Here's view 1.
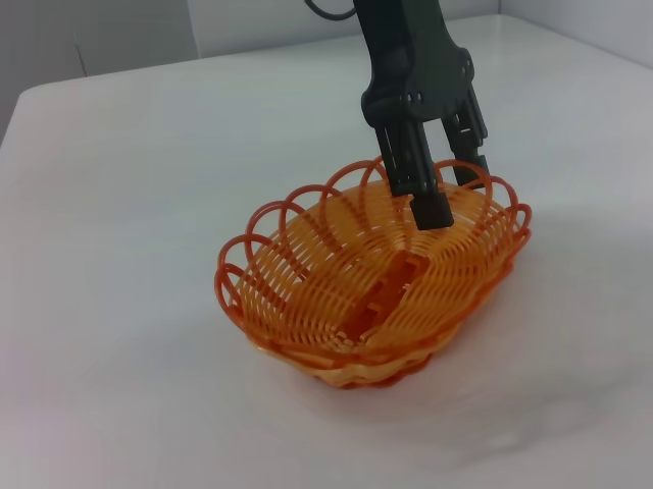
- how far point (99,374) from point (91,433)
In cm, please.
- 3.4cm
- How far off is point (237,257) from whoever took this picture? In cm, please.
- 34.6cm
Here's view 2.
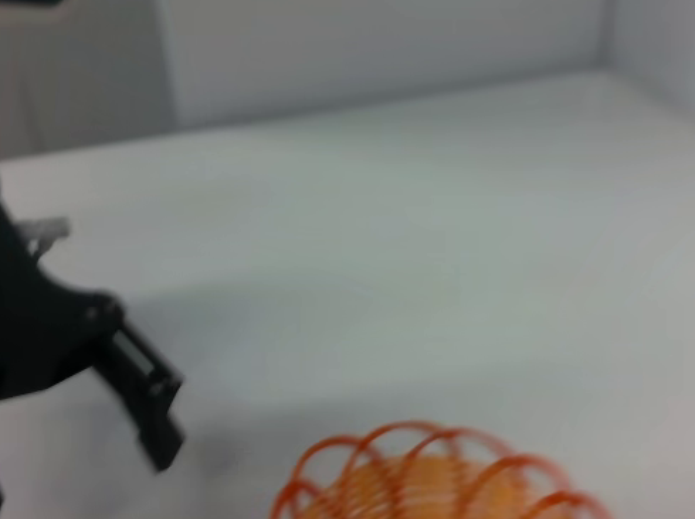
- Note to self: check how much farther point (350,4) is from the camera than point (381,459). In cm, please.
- 41.1cm
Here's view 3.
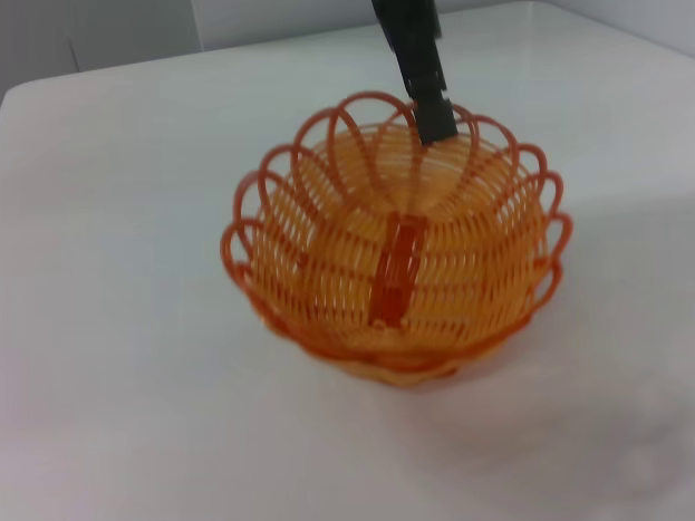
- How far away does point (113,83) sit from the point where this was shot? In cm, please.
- 65.4cm
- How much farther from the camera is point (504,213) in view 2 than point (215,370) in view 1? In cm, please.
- 30.3cm
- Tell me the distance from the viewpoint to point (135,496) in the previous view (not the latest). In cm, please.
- 36.5cm
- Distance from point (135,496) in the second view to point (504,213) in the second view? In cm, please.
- 31.3cm
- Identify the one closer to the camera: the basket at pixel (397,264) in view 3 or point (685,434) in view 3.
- point (685,434) in view 3
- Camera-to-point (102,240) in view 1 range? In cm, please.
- 37.5cm
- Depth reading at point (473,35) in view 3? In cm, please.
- 68.8cm
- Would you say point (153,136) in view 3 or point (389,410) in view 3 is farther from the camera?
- point (153,136) in view 3
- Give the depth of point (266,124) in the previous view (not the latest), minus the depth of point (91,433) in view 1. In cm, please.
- 50.3cm
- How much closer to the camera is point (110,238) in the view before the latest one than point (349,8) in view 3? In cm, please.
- 18.3cm
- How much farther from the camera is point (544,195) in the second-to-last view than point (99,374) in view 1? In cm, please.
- 31.6cm
